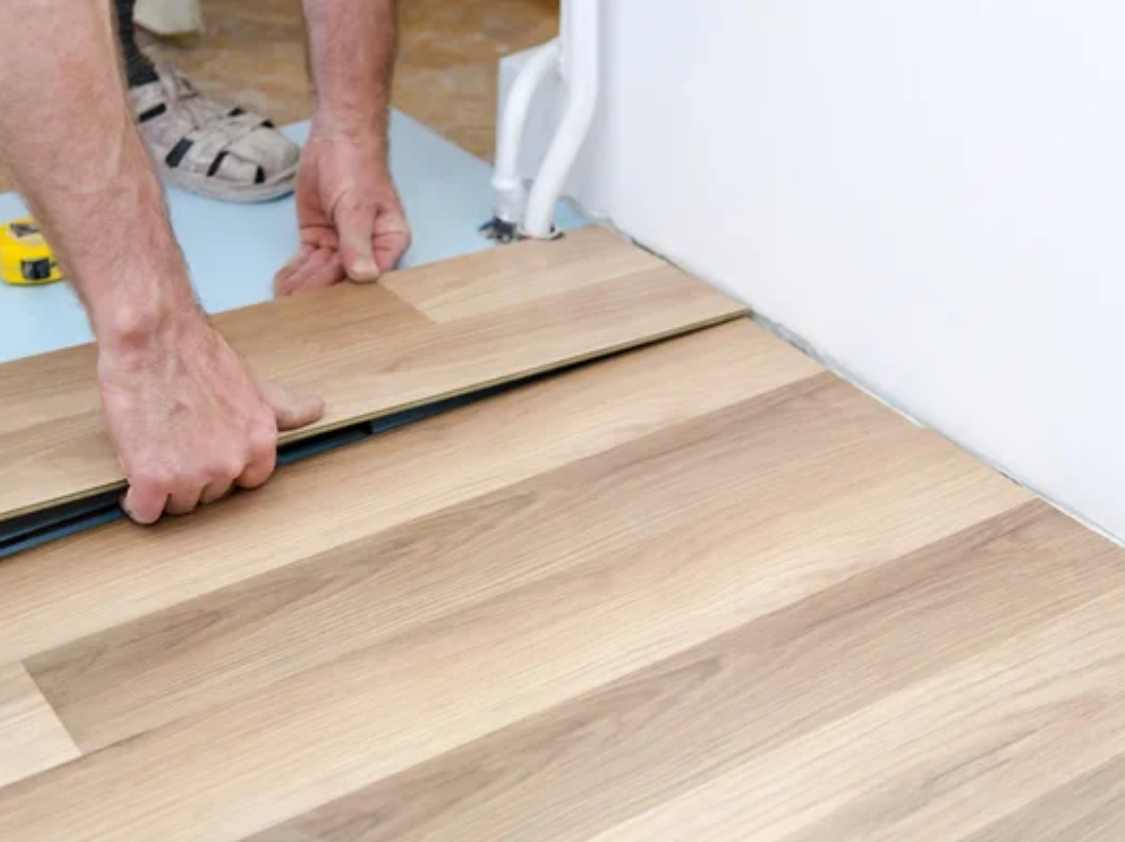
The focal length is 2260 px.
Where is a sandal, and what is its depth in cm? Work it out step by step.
Location: (211, 143)
Edges: (130, 96), (292, 190)
Size in pixels = sqrt((292 - 130)^2 + (190 - 96)^2) = 187 px
Actual size: about 19.0 cm
Depth = focal length * actual size / size in pixels = 2260 * 19.0 / 187 = 229.6 cm
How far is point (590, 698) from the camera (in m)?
1.596
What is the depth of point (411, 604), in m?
1.671
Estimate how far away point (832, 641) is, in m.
1.645
